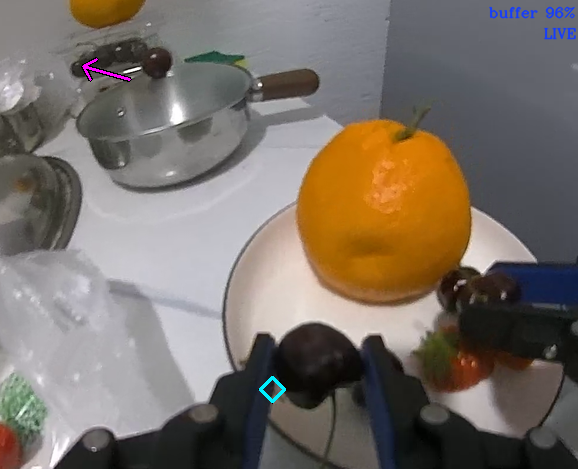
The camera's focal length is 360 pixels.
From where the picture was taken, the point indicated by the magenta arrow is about 36.0 centimetres away.
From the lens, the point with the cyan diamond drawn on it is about 10.3 centimetres away.
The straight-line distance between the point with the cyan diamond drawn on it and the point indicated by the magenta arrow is 44.1 centimetres.
